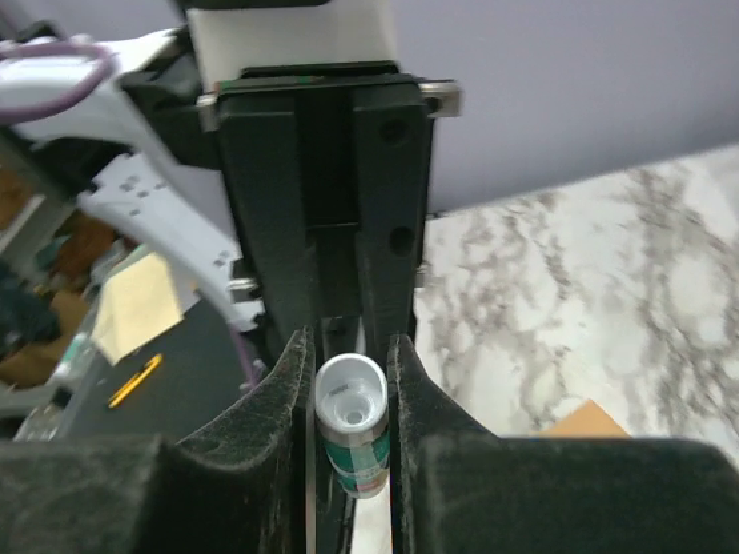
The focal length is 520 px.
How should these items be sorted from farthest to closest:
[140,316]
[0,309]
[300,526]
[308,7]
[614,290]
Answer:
[0,309]
[140,316]
[614,290]
[308,7]
[300,526]

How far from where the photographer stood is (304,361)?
11.8 cm

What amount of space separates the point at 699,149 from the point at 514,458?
0.78 meters

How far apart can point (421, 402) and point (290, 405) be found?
0.02 m

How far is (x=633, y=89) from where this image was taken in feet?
2.04

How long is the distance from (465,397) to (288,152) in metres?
0.44

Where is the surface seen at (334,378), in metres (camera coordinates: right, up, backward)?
(-0.008, -0.024, -0.122)

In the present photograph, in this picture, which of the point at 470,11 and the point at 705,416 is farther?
the point at 470,11

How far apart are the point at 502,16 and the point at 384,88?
0.51 metres

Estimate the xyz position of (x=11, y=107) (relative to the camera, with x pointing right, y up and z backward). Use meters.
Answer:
(-0.256, 0.121, -0.375)

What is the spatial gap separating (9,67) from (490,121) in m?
0.52

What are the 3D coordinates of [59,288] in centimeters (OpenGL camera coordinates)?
(-138.9, -5.1, -235.5)

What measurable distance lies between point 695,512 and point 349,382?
10.1 cm

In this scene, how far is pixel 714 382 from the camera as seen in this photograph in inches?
17.62

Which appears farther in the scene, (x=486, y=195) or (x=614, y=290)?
(x=486, y=195)

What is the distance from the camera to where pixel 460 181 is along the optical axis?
75.2 centimetres

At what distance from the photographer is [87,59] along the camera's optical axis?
332 millimetres

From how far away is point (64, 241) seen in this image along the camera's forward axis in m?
2.39

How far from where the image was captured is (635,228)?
590 millimetres

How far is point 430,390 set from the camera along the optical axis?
0.322ft

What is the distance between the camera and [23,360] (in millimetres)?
2114

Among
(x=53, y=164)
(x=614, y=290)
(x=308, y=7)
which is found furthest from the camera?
(x=614, y=290)

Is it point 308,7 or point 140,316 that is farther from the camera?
point 140,316
